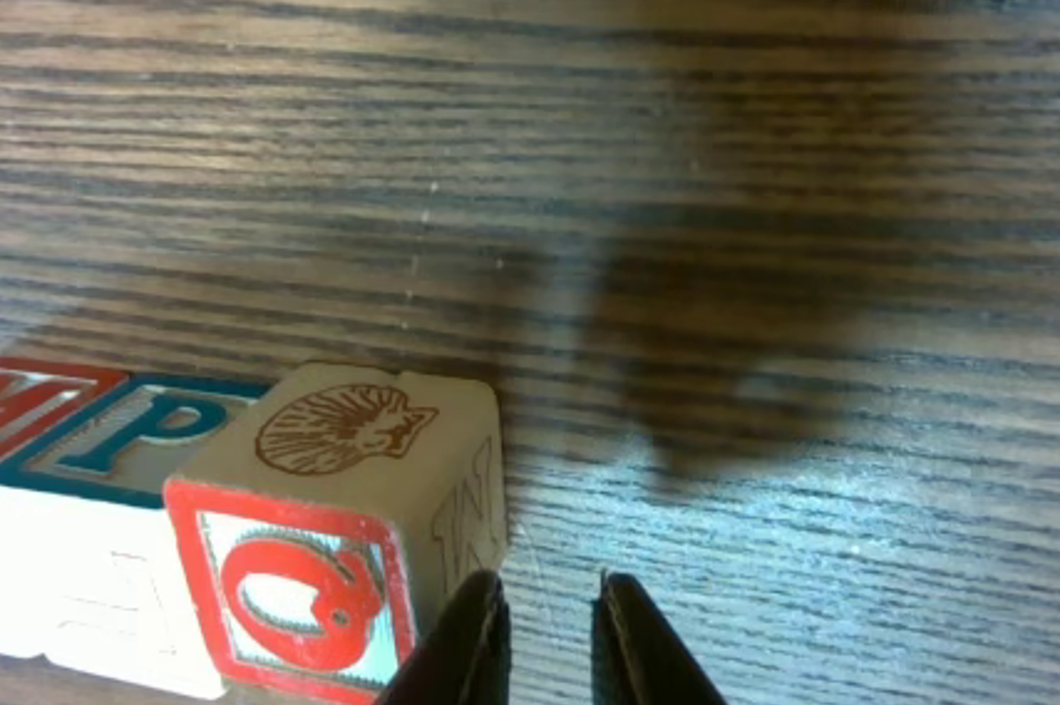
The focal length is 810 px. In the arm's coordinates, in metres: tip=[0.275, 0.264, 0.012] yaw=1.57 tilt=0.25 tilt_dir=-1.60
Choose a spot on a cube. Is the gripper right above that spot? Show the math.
Cube: at (83, 477)
Spot straight below the gripper: (582, 514)
Gap right in the picture ~ -0.058 m
Gap up in the picture ~ 0.012 m
Picture right, in the arm's axes = (cos(yaw), sin(yaw)) = (cos(1.57), sin(1.57)) = (0.001, 1.000)
Picture up, in the arm's axes = (-sin(yaw), cos(yaw)) = (-1.000, 0.001)
Move = gap right * picture right + gap up * picture up = -0.058 * (0.001, 1.000) + 0.012 * (-1.000, 0.001) = (-0.012, -0.058) m
Target = tip + move = (0.275, 0.264) + (-0.012, -0.058) = (0.263, 0.206) m
Length of the move = sqrt((-0.012)**2 + (-0.058)**2) = 0.059 m
Lined up (within 0.02 m)? 0.059 >= 0.02, so no
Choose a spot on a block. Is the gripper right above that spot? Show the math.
Block: at (336, 500)
Spot straight below the gripper: (582, 514)
Gap right in the picture ~ -0.021 m
Gap up in the picture ~ 0.018 m
Picture right, in the arm's axes = (cos(yaw), sin(yaw)) = (cos(1.57), sin(1.57)) = (0.001, 1.000)
Picture up, in the arm's axes = (-sin(yaw), cos(yaw)) = (-1.000, 0.001)
Move = gap right * picture right + gap up * picture up = -0.021 * (0.001, 1.000) + 0.018 * (-1.000, 0.001) = (-0.018, -0.021) m
Target = tip + move = (0.275, 0.264) + (-0.018, -0.021) = (0.257, 0.243) m
Length of the move = sqrt((-0.018)**2 + (-0.021)**2) = 0.028 m
Lined up (within 0.02 m)? 0.028 >= 0.02, so no
